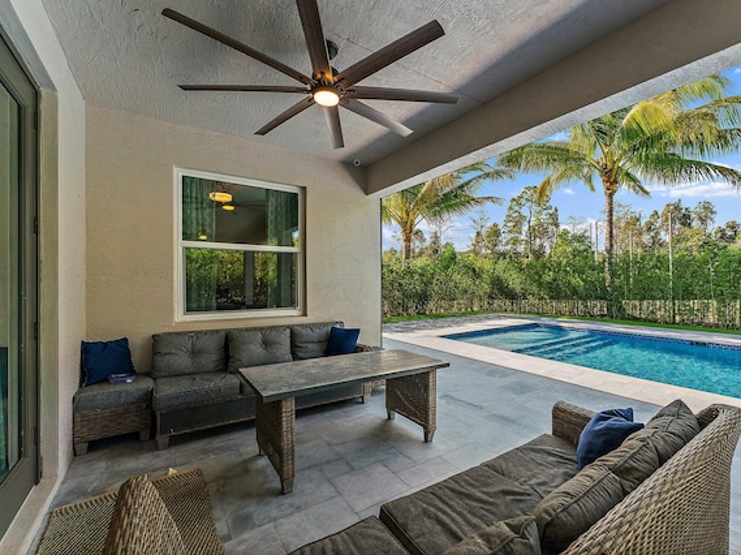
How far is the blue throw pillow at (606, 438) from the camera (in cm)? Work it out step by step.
Endpoints: (576, 455), (633, 411)
Actual span ≈ 33.5 cm
Apparent span = √((633 - 576)² + (455 - 411)²) = 72 px
Focal length ≈ 350 px
Depth = focal length × actual span / apparent span = 350 × 33.5 / 72 = 162.8 cm
